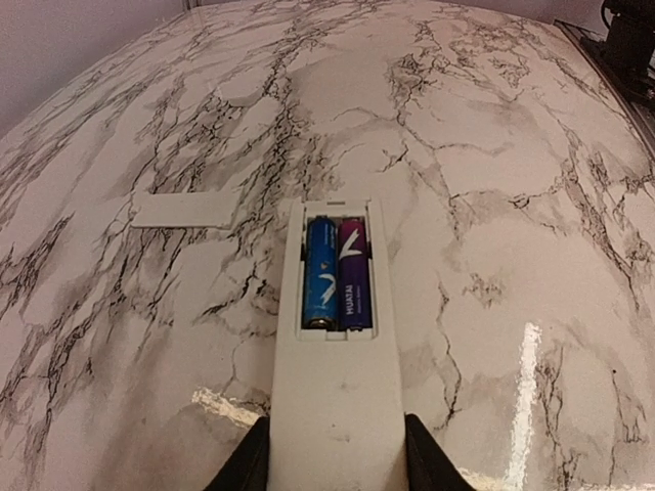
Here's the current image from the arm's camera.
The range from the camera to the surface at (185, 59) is three hundred twenty-five millimetres.
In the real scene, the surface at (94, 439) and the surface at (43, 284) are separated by one hundred millimetres, point to point.
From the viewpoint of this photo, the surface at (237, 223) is one hundred sixty millimetres away.
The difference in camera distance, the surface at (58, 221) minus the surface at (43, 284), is thirty millimetres.
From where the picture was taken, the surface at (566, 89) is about two hundred forty-three millimetres away.
